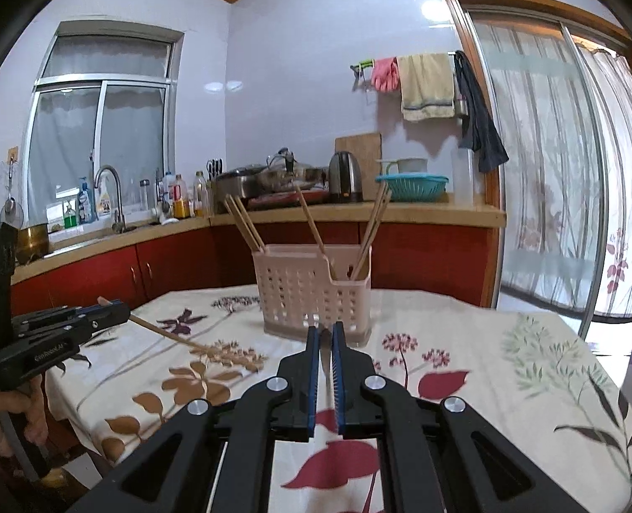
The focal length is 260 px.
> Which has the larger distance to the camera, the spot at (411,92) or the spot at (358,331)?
The spot at (411,92).
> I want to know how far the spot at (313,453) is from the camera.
7.4 inches.
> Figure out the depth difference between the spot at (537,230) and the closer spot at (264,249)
20.7 inches.
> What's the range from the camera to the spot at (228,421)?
2.5 inches.
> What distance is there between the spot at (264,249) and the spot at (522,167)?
52.1 inches.
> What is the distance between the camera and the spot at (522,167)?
36.7 inches.
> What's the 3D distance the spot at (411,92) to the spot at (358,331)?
43.1 inches.
